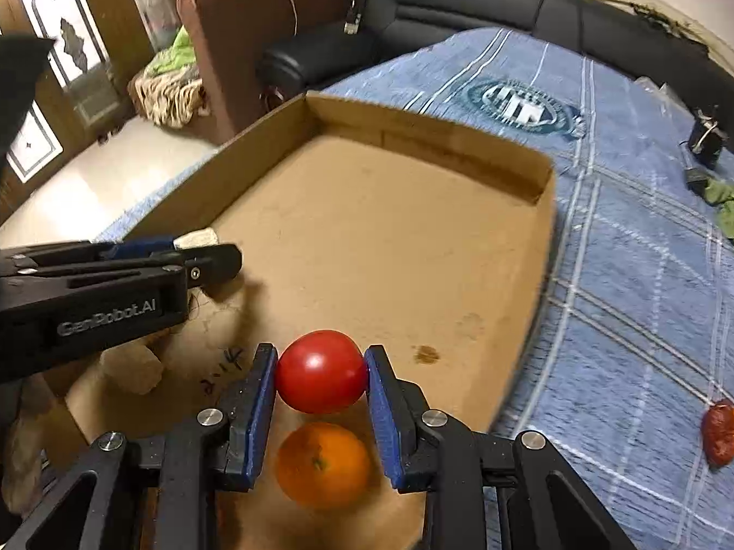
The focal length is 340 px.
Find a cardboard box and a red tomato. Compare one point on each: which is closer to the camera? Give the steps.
Cardboard box: pixel (403, 231), depth: about 19.1 cm
Red tomato: pixel (321, 373), depth: about 10.5 cm
Compare the depths: 10.5 < 19.1
Answer: red tomato
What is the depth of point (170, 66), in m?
1.770
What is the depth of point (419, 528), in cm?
7.6
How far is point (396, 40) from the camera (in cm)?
115.0
